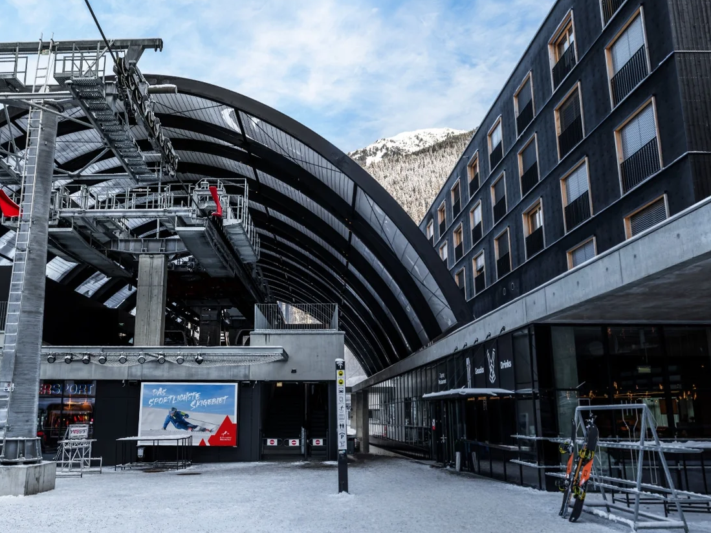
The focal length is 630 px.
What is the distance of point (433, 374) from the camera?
91.3 ft

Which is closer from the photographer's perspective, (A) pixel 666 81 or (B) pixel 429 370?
(A) pixel 666 81

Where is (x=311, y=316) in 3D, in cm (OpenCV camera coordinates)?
(-199, 222, 2751)

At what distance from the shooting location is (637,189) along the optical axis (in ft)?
64.8

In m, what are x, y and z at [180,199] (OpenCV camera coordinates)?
(-11.65, -4.42, 40.63)

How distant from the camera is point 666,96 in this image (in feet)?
60.1

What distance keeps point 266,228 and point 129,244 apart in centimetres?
1520

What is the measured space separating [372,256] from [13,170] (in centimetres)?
1953

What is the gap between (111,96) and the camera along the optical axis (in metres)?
17.0

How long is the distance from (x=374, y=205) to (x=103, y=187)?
17463 millimetres

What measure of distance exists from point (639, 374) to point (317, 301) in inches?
1933

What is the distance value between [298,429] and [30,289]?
599 inches

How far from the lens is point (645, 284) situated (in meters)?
11.4

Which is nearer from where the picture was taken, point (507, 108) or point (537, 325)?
point (537, 325)

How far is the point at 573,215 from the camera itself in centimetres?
2434

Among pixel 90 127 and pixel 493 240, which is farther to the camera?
pixel 493 240

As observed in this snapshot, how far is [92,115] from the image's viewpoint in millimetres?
17598

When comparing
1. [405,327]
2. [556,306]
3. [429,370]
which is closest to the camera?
[556,306]

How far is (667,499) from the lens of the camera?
10752 mm

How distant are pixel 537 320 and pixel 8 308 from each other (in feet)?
41.7

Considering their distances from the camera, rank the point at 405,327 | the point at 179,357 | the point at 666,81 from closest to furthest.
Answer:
the point at 666,81
the point at 179,357
the point at 405,327

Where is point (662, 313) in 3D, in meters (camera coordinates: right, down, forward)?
(6.73, 1.05, 14.45)

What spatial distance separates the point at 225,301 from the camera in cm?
4117
